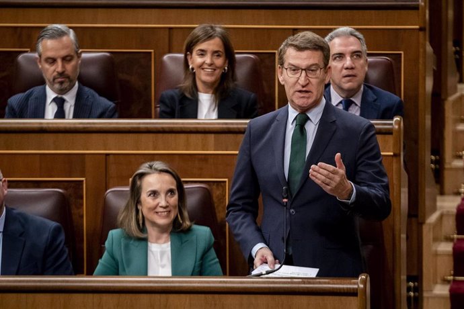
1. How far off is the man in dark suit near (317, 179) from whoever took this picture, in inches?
178.0 inches
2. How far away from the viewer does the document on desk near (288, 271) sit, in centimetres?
461.8 centimetres
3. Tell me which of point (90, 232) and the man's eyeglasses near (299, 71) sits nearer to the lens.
The man's eyeglasses near (299, 71)
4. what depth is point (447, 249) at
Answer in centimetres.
626.6 centimetres
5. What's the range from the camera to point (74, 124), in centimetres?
566.8 centimetres
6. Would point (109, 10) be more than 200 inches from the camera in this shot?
Yes
